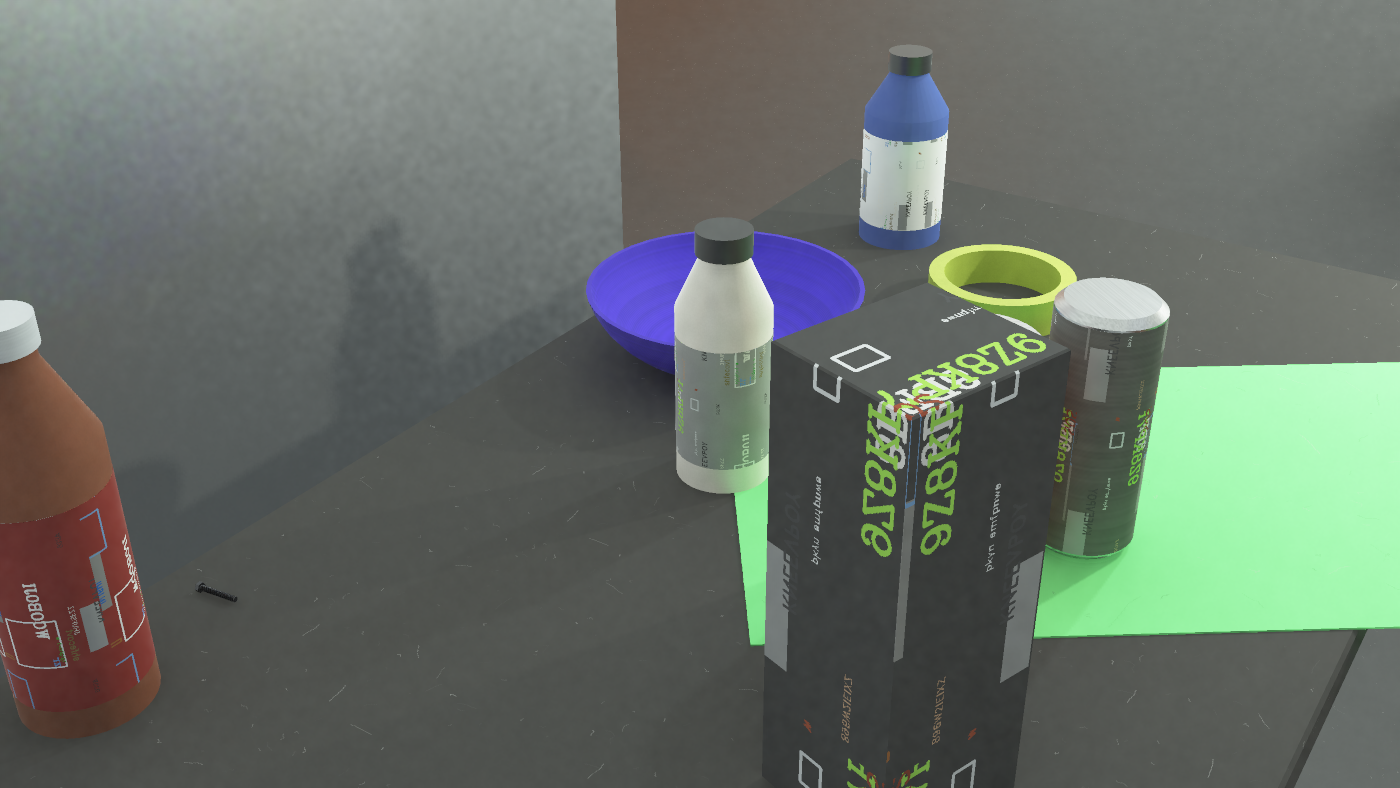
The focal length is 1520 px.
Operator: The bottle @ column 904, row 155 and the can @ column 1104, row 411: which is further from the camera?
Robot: The bottle.
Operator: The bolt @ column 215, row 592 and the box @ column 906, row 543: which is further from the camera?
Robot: The bolt.
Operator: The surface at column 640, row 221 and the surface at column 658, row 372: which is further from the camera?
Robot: The surface at column 640, row 221.
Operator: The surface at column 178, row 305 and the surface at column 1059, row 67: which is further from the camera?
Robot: The surface at column 1059, row 67.
